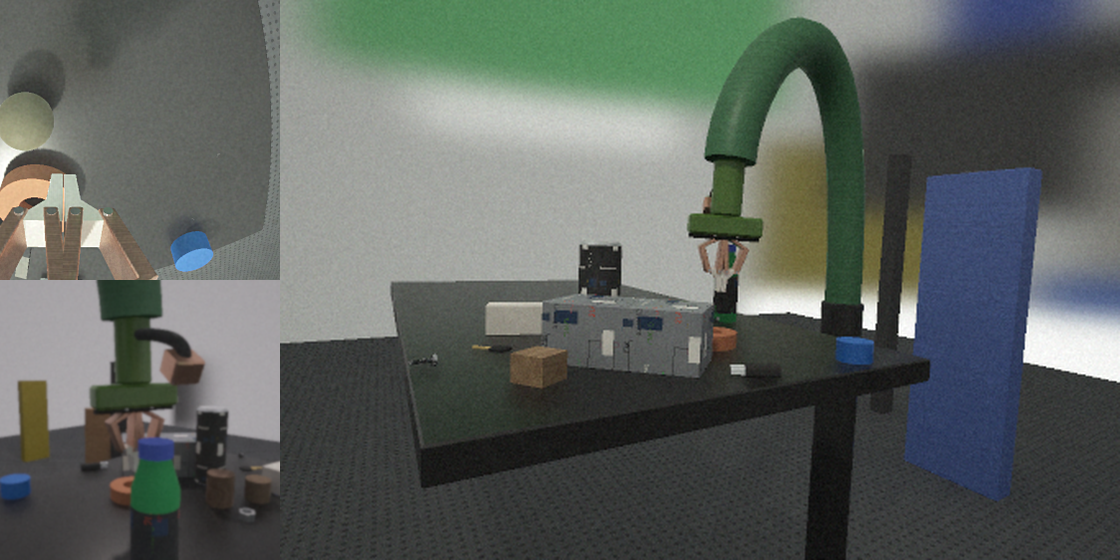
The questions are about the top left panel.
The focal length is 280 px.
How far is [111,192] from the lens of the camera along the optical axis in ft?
0.82

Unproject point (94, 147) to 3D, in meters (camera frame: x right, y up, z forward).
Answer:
(-0.036, -0.006, 0.219)

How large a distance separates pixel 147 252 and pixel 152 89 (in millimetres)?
200

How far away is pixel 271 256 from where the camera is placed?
216.2 centimetres

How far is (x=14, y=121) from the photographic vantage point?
0.15 metres

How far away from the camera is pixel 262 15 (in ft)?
3.43

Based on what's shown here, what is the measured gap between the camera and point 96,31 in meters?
0.17

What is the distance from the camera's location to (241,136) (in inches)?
9.69

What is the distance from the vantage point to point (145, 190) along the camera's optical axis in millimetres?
256

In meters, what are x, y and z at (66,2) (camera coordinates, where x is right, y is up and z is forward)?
(-0.043, 0.088, 0.158)

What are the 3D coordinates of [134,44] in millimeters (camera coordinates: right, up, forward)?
(-2, 64, 183)

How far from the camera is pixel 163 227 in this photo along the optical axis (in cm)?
29.1

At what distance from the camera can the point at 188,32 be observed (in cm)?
18.6
